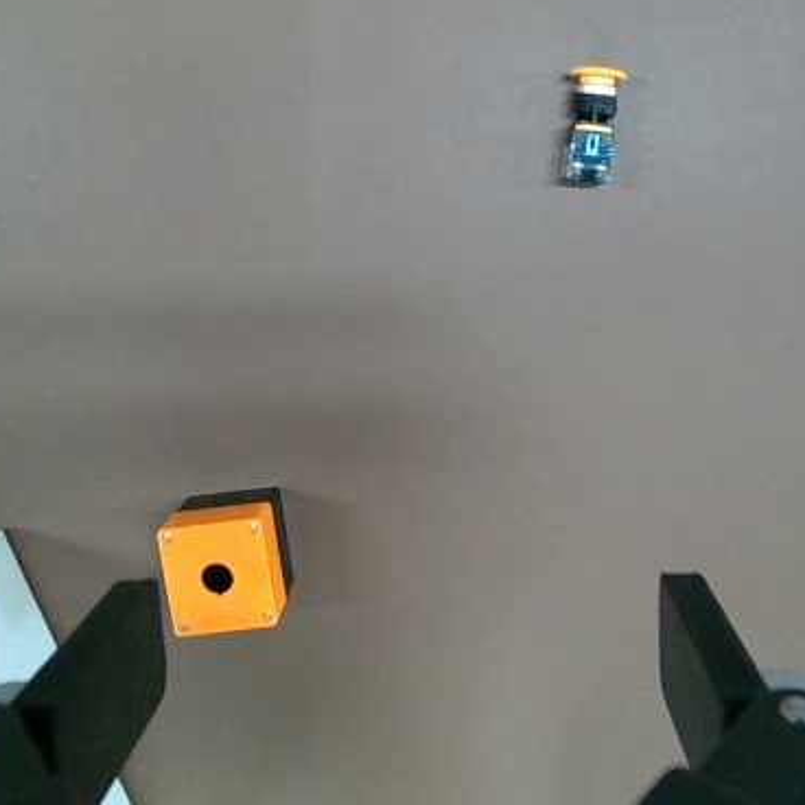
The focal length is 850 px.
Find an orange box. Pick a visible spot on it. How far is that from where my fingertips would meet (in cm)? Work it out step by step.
Where the fingertips would meet: pixel (410, 591), depth ~ 16.4 cm
Orange box: pixel (226, 554), depth ~ 57.2 cm
Forward = object depth - fingertip depth = 57.2 - 16.4 = 40.8 cm
Right of the fingertips ~ -15.2 cm
Down from the fingertips ~ 12.4 cm
Distance = sqrt(forward**2 + right**2 + down**2) = sqrt(40.8**2 + (-15.2)**2 + 12.4**2) = 45.3 cm
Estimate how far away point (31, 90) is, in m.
0.60
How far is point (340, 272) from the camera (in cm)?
61.1
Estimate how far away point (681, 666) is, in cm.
13.6
